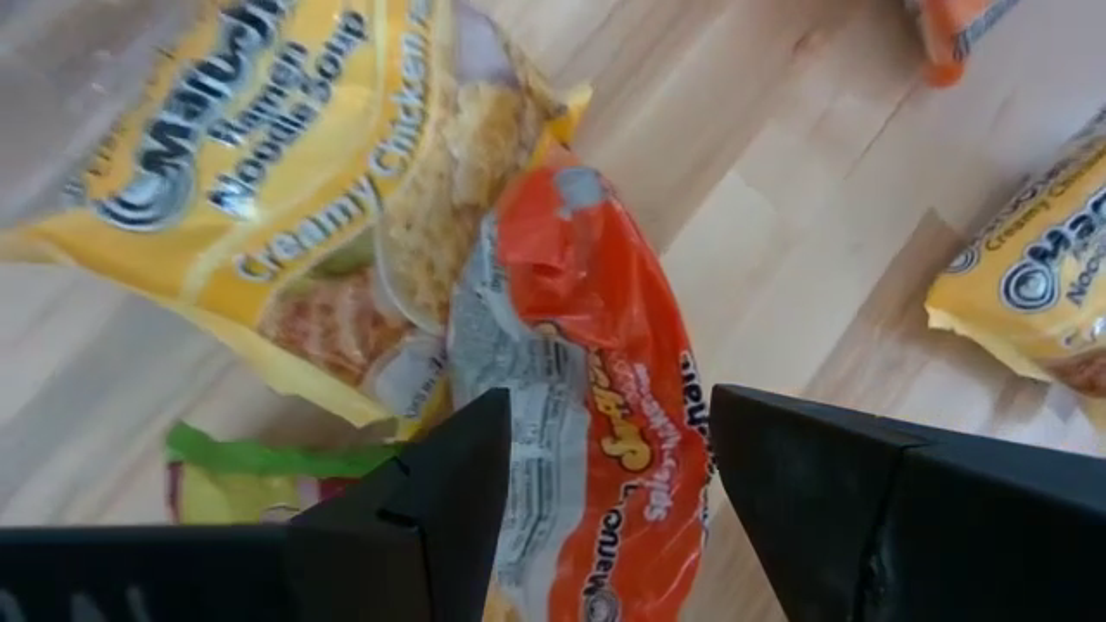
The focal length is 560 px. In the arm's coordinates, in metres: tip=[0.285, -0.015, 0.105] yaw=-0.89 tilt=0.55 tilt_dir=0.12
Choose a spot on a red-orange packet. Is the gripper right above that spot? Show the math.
Red-orange packet: at (597, 398)
Where the gripper would land: (571, 408)
Gap right in the image: about 0.005 m
Gap up in the image: about 0.002 m
Image right, in the arm's axes = (cos(yaw), sin(yaw)) = (cos(-0.89), sin(-0.89)) = (0.629, -0.777)
Image up, in the arm's axes = (-sin(yaw), cos(yaw)) = (0.777, 0.629)
Move = gap right * image right + gap up * image up = 0.005 * (0.629, -0.777) + 0.002 * (0.777, 0.629) = (0.005, -0.003) m
New position = tip + move = (0.285, -0.015) + (0.005, -0.003) = (0.290, -0.018) m
Length of the move = sqrt(0.005^2 + (-0.003)^2) = 0.006 m
Lined up (within 0.02 m)? 0.006 < 0.02, so yes
